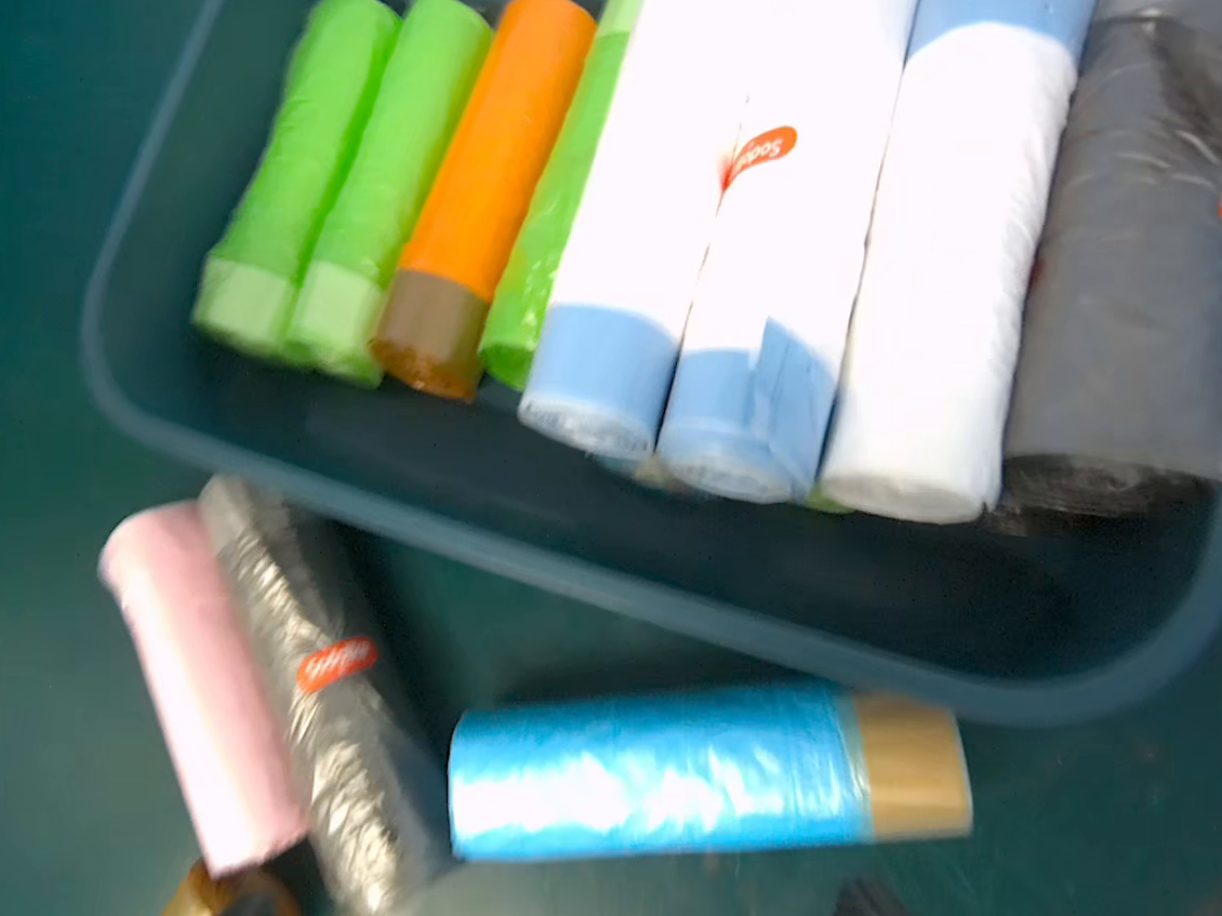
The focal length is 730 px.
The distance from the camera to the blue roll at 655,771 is 21.5 cm.
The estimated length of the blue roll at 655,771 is 14.7 cm.
